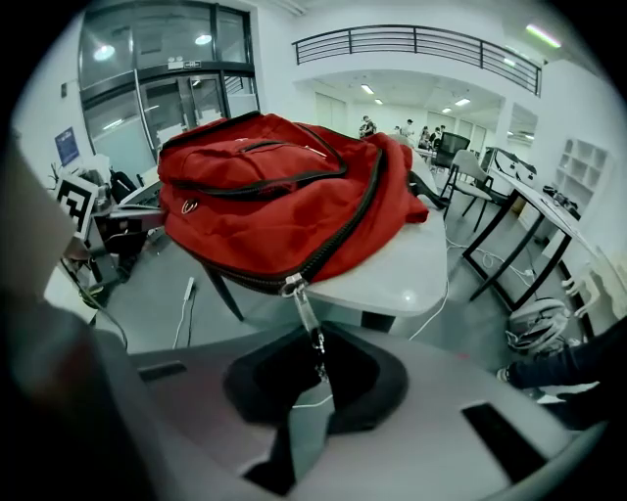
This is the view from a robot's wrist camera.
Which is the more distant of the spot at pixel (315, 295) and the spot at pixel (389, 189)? The spot at pixel (389, 189)
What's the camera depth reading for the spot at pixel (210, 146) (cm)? 15 centimetres
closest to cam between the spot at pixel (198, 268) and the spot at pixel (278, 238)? The spot at pixel (278, 238)
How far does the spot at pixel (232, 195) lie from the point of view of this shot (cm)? 13 centimetres
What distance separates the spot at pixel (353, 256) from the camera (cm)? 10 centimetres
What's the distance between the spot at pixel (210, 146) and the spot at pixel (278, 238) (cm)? 18 centimetres
